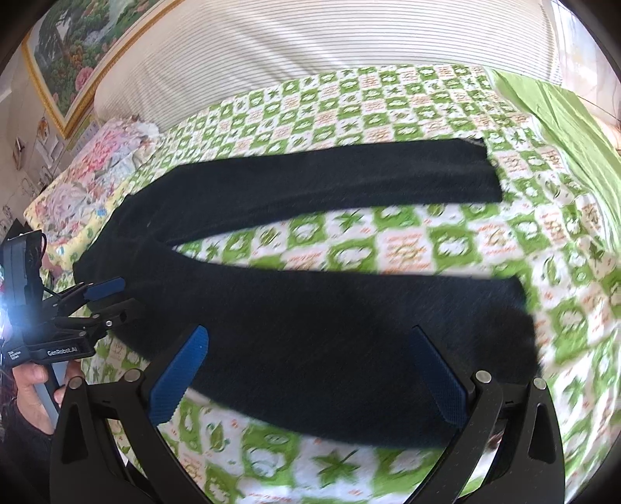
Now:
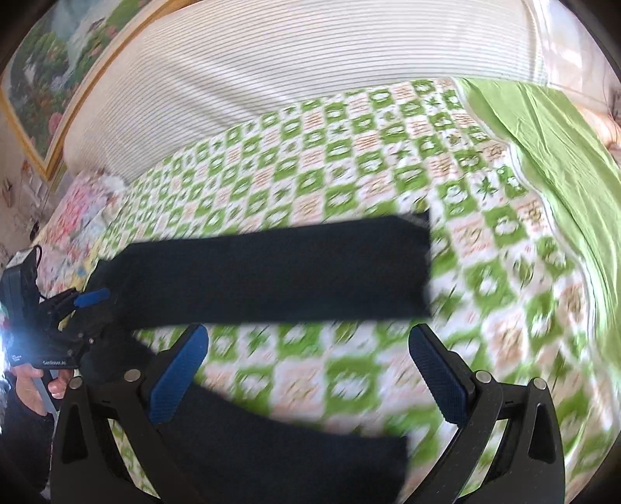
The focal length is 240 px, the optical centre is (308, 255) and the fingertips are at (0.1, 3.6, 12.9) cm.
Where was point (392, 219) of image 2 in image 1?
[456, 140]
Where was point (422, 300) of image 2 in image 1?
[498, 185]
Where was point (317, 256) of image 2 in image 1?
[400, 159]
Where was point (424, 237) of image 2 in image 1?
[482, 153]
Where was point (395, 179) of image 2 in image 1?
[449, 123]
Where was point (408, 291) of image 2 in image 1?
[485, 178]
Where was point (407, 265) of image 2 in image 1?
[474, 168]
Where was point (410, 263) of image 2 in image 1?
[476, 167]
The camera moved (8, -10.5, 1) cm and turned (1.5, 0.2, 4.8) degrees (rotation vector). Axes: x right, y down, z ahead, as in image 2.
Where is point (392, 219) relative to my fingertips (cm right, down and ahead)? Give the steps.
Same point in image 1: (456, 140)
Lens distortion: too large to triangulate
Estimated depth ~ 20.6 cm
Right of the camera ~ 7.6 cm
Down from the camera ~ -3.3 cm
Offset = (right, down, depth) - fingertips = (7.6, -3.3, 20.6) - (0.1, 3.6, 12.9) = (7.5, -6.9, 7.7) cm
Would closing now pinch that exact spot? no
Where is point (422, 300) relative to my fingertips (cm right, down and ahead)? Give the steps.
Same point in image 1: (498, 185)
Lens distortion: too large to triangulate
Estimated depth ~ 16.0 cm
Right of the camera ~ 8.4 cm
Down from the camera ~ 3.3 cm
Offset = (right, down, depth) - fingertips = (8.4, 3.3, 16.0) - (0.1, 3.6, 12.9) = (8.3, -0.3, 3.1) cm
Would closing now pinch that exact spot? no
